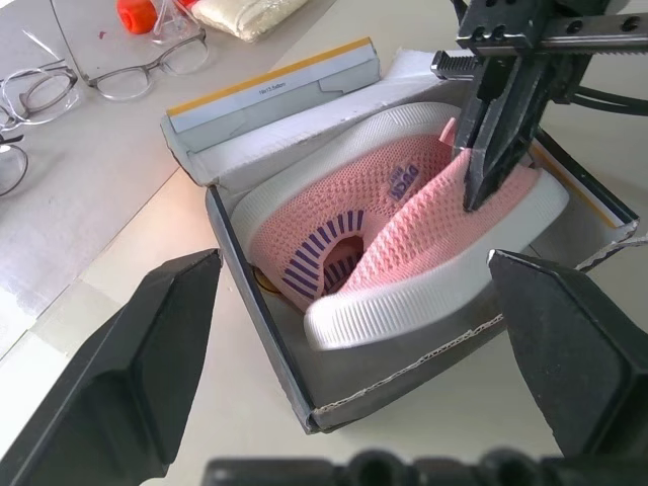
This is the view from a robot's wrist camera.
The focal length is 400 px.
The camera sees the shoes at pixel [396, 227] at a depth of 180 mm.
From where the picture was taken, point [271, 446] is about 198 mm away.
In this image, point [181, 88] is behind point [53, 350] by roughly 111 mm.
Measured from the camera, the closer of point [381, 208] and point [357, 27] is point [381, 208].
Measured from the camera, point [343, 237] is 221 mm away.
